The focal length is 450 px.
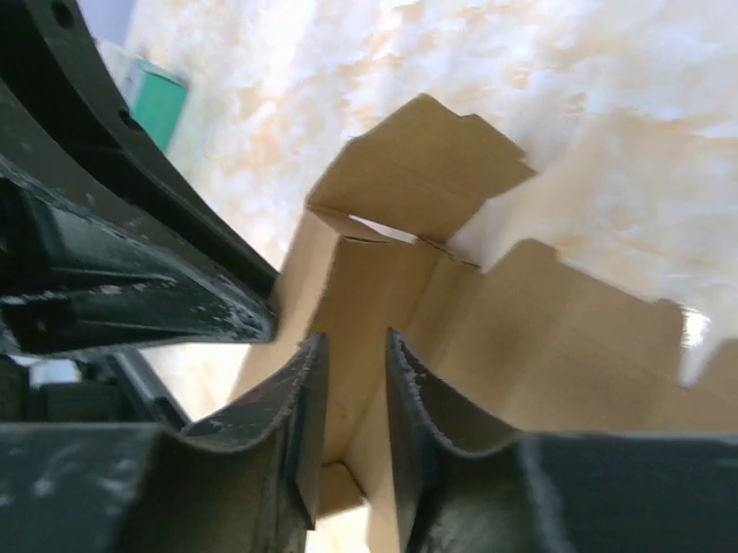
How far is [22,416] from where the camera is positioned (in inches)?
13.72

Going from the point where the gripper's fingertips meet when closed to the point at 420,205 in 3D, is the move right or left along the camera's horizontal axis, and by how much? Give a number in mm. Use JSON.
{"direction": "right", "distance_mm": 23}

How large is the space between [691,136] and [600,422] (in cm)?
10.1

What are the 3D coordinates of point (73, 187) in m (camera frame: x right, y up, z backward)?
(-0.079, 0.025, -0.119)

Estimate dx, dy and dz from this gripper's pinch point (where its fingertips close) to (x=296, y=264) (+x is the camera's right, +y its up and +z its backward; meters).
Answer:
(-0.020, 0.025, -0.001)

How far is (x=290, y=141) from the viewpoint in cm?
29.7

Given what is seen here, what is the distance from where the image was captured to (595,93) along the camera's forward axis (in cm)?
17.0

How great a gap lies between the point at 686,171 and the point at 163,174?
17.3 centimetres

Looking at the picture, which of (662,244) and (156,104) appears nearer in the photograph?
(662,244)

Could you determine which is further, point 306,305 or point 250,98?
point 250,98

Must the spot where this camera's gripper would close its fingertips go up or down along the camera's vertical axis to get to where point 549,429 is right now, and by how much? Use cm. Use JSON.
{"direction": "down", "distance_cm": 3.6}

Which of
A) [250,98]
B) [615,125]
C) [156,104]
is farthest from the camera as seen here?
[156,104]

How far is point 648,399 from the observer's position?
0.148m

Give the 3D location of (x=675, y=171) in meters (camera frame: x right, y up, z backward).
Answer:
(0.103, 0.037, -0.150)

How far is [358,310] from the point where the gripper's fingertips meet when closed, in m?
0.016

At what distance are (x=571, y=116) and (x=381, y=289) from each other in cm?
10.1

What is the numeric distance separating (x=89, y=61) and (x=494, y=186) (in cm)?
14.9

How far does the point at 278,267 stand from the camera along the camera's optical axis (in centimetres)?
29.1

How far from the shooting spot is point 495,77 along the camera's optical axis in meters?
0.200

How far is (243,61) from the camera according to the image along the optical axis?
0.349m

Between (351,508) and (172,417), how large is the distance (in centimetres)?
21.5

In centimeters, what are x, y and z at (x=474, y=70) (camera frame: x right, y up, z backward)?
(4.9, 9.7, -20.8)

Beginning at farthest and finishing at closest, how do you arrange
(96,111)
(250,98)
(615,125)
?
(250,98), (615,125), (96,111)

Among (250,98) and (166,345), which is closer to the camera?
(166,345)

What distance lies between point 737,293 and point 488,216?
91 mm

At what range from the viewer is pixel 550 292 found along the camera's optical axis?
0.174 m

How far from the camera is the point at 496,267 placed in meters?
0.190
